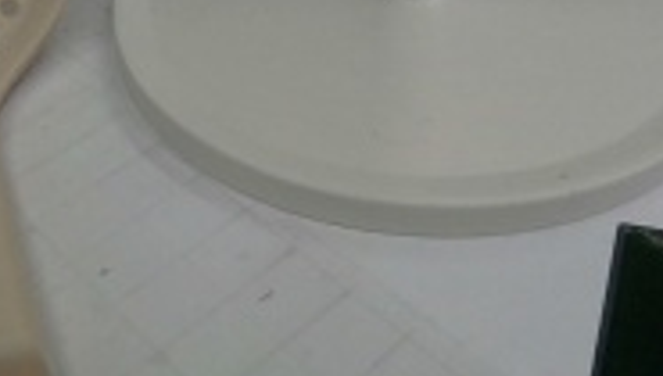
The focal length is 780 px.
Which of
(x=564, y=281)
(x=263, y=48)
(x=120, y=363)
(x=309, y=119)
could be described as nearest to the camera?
(x=120, y=363)

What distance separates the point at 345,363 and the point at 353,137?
0.223 feet

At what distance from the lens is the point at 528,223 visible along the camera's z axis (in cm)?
21.7

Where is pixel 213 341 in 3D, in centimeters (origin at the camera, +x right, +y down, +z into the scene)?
(-2.9, 3.8, 18.9)

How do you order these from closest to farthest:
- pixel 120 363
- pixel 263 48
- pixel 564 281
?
pixel 120 363, pixel 564 281, pixel 263 48

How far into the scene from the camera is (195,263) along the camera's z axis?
0.206 meters

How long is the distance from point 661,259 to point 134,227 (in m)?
0.151

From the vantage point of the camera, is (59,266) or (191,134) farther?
(191,134)

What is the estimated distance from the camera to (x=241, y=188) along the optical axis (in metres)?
0.223

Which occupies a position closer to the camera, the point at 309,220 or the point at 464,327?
the point at 464,327

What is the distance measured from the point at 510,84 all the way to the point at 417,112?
0.031m

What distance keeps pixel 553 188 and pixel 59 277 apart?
132 millimetres

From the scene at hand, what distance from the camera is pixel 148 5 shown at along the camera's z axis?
0.881ft

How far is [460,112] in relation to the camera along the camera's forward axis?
0.774 feet

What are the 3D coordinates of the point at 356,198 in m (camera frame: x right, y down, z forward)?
(0.006, 0.003, 0.211)

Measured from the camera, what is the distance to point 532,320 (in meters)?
0.200

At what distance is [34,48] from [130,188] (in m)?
0.070

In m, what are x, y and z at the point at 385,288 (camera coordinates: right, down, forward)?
(0.013, 0.026, 0.204)

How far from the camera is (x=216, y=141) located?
0.733ft

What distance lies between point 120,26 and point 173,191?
0.234 feet

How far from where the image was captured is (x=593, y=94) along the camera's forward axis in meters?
0.242

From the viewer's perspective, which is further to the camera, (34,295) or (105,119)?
(105,119)

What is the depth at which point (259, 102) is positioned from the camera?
0.236 metres
